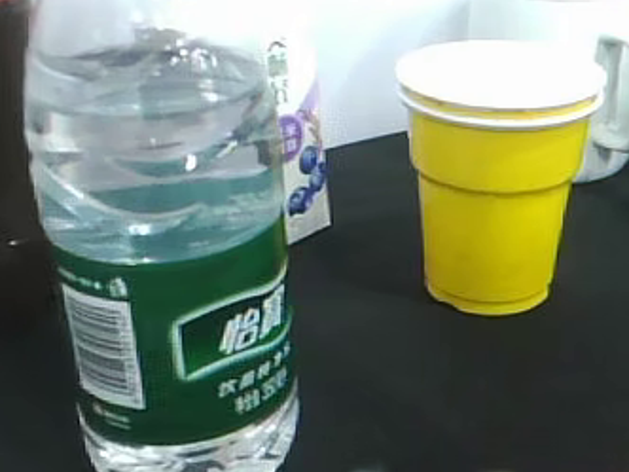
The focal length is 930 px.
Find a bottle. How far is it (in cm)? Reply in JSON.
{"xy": [150, 97], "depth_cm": 19.7}
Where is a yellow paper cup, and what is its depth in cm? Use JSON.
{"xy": [499, 110], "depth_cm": 29.4}
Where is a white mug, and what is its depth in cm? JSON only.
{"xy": [584, 6], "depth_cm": 41.5}
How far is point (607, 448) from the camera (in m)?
0.269
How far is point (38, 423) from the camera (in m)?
0.277
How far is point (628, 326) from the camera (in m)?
0.329
